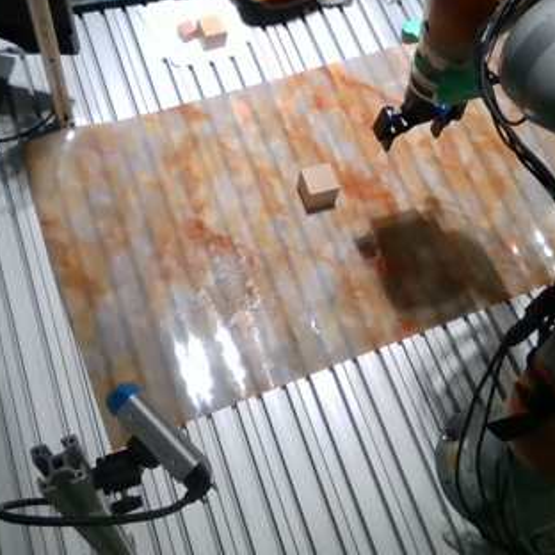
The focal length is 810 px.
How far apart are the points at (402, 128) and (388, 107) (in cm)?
4.9
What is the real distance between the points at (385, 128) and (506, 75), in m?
0.364
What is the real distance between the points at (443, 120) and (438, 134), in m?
0.057
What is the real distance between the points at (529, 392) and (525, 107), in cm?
33.3
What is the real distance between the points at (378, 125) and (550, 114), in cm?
44.7
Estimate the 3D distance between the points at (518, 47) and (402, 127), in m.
0.399
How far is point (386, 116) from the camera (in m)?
1.238
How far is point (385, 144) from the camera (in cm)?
130.9
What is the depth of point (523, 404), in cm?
95.6
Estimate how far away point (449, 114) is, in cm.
130.8
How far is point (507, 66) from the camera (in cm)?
89.0
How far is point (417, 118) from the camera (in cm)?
125.0
